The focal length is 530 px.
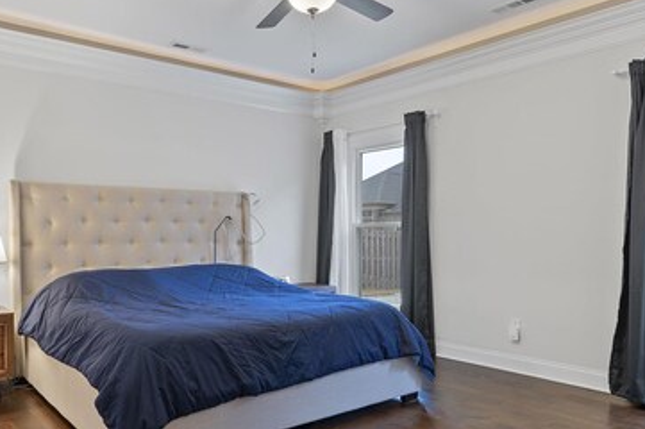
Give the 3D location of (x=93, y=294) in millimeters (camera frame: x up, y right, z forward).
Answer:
(-525, -1512, 3366)

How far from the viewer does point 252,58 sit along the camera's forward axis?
186 inches

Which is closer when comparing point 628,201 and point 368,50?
point 628,201

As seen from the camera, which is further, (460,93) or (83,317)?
(460,93)

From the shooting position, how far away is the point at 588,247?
3941mm

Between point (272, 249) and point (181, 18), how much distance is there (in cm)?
245

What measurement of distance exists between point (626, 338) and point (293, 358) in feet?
7.41

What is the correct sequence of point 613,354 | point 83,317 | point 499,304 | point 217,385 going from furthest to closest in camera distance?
point 499,304 > point 613,354 > point 83,317 > point 217,385

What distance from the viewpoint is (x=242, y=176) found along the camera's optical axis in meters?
5.20

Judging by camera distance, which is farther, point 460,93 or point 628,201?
point 460,93

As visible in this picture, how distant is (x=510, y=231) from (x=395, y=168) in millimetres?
1426

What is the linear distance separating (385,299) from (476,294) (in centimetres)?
110

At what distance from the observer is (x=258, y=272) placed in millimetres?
4402

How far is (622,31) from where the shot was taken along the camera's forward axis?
382 cm

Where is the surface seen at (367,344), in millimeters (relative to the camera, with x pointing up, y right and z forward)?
(-764, 250, 3142)

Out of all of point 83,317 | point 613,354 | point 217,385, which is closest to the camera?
point 217,385

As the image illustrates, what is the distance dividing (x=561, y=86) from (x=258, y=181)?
273 centimetres

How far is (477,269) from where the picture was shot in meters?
4.57

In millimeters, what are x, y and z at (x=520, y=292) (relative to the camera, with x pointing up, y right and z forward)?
(-611, 1512, 4289)

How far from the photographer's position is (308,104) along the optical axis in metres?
5.77

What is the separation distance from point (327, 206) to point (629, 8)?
9.82 ft

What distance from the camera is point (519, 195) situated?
14.2ft

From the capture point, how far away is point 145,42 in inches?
168
